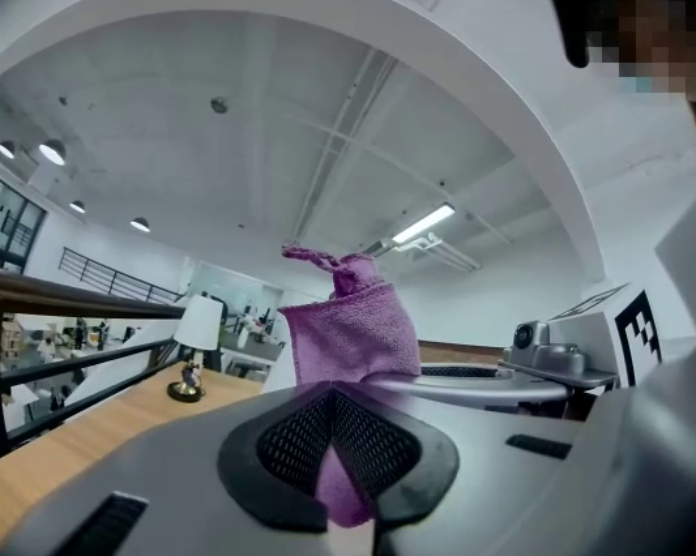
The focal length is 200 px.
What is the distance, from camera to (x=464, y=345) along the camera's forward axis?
127.53 inches

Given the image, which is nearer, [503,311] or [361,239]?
[503,311]

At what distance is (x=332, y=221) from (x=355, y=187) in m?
1.312

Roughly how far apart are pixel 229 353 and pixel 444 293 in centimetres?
399.0

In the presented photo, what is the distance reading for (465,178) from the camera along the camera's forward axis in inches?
95.11

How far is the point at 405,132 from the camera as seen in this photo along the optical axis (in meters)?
2.087

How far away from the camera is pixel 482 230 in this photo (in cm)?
302.7

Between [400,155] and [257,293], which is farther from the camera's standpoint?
[257,293]

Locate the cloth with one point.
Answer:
(351, 328)

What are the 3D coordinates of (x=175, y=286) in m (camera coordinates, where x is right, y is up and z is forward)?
(-5.437, -0.235, 4.947)

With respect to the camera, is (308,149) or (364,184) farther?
(364,184)

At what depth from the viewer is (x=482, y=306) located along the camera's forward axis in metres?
3.138

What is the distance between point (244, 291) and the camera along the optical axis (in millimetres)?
6061

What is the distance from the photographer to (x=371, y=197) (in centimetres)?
340.5

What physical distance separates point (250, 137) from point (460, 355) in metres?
5.211

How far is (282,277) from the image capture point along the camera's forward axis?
241.11 inches

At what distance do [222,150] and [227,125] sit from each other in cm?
66.4

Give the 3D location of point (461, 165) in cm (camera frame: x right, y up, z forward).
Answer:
(151.2, 148.5, 225.3)
